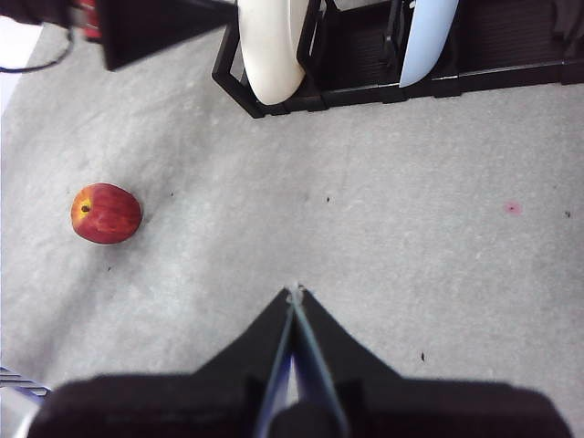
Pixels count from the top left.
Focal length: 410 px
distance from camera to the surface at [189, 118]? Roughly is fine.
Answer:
That's 55 centimeters.
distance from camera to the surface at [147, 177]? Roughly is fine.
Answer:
That's 54 centimeters.
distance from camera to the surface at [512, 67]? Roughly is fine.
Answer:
That's 34 centimeters.
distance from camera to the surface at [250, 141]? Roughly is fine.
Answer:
That's 48 centimeters.
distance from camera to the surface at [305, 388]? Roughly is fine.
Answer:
That's 11 centimeters.
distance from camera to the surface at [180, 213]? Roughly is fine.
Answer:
That's 49 centimeters.
